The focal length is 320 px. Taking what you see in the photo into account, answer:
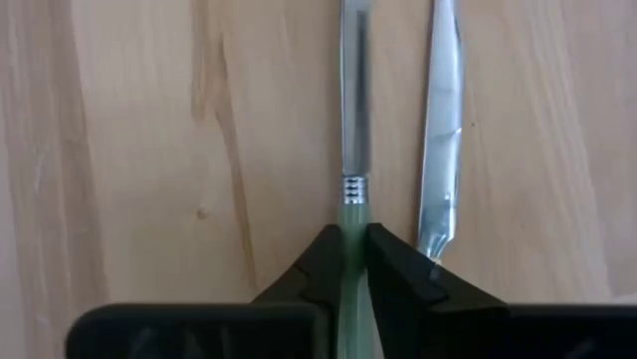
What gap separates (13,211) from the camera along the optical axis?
0.328 ft

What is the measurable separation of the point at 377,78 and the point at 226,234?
7.5cm

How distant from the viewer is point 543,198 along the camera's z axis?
12.6 cm

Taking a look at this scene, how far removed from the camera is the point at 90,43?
0.103 metres

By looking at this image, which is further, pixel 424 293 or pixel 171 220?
pixel 171 220

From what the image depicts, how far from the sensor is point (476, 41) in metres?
0.123

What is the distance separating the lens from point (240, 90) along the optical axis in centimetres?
11.0

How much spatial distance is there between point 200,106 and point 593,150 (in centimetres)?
15.3

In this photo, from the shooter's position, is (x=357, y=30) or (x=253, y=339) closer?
(x=253, y=339)

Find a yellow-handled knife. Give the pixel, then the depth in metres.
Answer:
(441, 140), 0.113 metres

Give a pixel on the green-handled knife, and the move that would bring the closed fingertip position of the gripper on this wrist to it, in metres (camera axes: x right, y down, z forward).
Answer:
(352, 150), offset (0.000, -0.029, -0.003)

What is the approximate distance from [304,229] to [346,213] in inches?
0.69

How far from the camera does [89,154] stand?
0.103 m

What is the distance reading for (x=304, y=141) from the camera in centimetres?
11.1

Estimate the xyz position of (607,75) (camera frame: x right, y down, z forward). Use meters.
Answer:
(0.117, -0.043, 0.131)

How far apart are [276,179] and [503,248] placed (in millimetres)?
90

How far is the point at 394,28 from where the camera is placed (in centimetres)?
11.7

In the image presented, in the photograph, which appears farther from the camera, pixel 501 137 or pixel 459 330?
pixel 501 137

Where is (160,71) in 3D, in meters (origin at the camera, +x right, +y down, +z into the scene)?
(-0.053, -0.036, 0.106)
